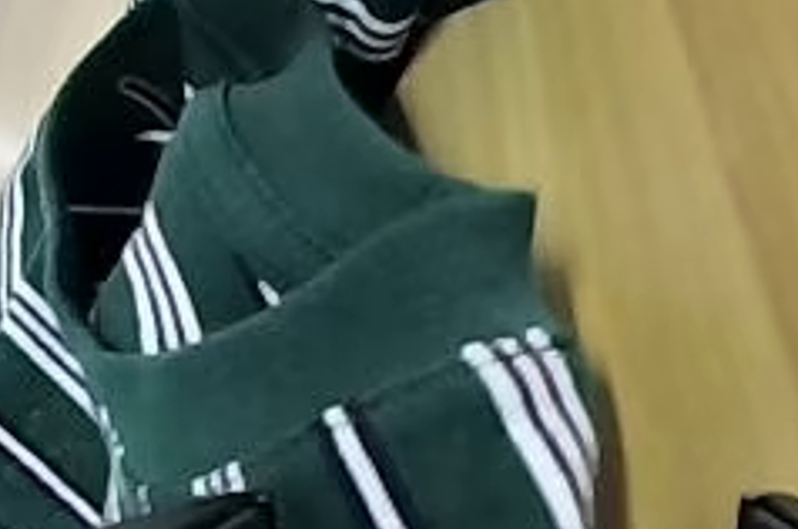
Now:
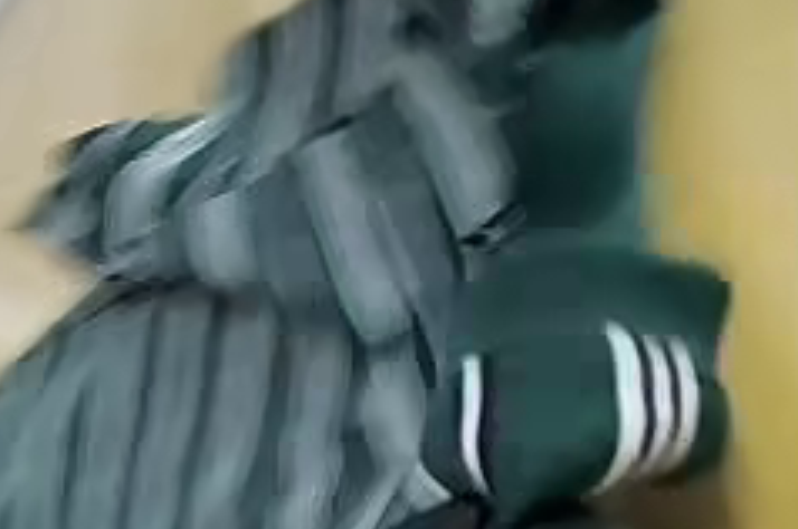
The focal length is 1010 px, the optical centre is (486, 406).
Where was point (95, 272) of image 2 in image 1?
hidden
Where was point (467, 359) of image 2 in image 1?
moved
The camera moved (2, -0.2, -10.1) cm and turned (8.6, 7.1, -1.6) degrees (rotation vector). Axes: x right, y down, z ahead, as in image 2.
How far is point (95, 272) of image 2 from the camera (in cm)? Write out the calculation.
In image 1: hidden, so can't triangulate
Depth by eye ≈ 32.2 cm
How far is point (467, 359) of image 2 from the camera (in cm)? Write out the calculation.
In image 1: it moved, so can't triangulate
Depth by eye ≈ 10.9 cm
